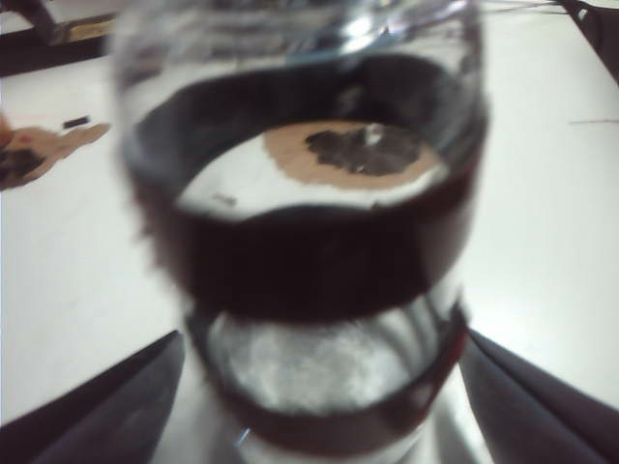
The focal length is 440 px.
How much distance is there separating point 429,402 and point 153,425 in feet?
0.305

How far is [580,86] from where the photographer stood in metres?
0.280

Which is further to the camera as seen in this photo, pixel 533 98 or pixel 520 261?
pixel 533 98

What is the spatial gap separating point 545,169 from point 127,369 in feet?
0.713

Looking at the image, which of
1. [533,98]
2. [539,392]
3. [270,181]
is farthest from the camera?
[533,98]

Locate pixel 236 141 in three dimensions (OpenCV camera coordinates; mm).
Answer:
(-47, -53, 253)

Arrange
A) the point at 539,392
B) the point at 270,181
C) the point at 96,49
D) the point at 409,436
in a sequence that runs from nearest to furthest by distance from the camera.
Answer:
the point at 539,392 < the point at 409,436 < the point at 270,181 < the point at 96,49

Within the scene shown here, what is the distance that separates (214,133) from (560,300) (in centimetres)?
19.5

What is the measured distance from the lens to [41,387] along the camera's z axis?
166 mm

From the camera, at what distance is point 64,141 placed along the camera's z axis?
0.279m

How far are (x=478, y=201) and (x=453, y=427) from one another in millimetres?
112

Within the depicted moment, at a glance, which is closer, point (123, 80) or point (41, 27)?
point (123, 80)

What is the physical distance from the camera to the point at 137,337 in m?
0.175

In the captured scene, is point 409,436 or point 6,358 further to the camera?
point 6,358

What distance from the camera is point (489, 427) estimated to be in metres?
0.095

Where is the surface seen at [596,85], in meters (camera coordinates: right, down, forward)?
(0.176, -0.094, 0.279)

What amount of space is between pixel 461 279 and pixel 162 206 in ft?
0.477

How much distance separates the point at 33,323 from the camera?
0.186m

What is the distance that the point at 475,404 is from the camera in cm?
10.1

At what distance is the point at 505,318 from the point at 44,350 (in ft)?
0.594

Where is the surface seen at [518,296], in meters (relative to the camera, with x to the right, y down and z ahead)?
(0.079, 0.025, 0.173)

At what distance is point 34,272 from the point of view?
0.675 feet

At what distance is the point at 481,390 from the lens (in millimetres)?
97
